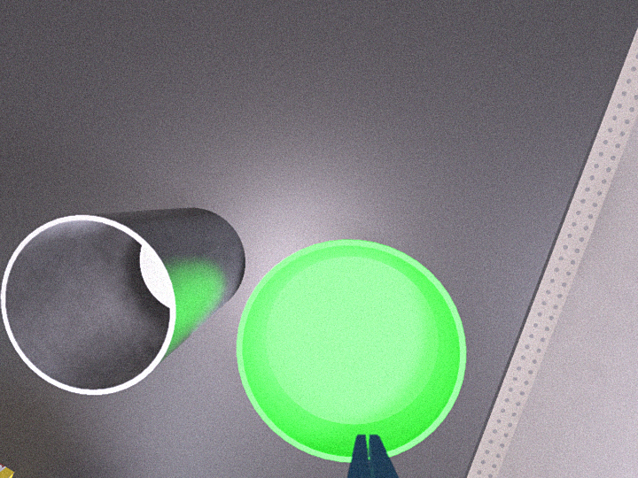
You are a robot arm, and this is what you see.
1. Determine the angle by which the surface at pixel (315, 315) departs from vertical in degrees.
90
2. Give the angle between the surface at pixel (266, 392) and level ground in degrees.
66
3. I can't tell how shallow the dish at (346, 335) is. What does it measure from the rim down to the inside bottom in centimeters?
1.5
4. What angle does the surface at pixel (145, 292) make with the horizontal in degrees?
87
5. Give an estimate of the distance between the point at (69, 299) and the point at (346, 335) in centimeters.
10.3
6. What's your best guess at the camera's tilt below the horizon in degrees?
82
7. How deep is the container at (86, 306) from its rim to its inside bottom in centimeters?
8.0
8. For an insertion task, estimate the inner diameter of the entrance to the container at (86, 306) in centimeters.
4.5
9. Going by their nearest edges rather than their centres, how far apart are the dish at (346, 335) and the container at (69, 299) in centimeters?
0.8
